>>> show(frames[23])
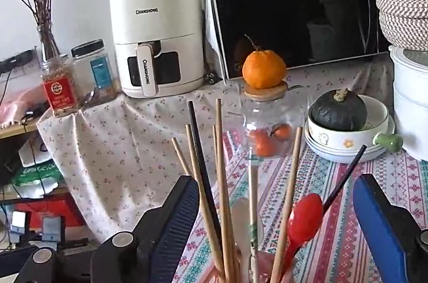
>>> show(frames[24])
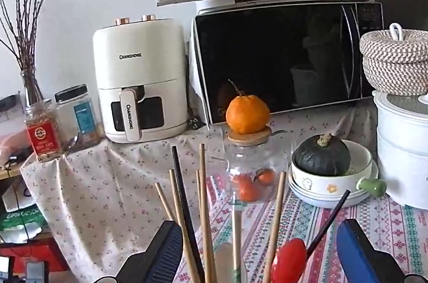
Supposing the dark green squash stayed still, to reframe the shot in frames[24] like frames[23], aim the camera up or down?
down
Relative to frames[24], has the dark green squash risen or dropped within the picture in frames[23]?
risen
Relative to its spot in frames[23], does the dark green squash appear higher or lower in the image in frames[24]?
lower
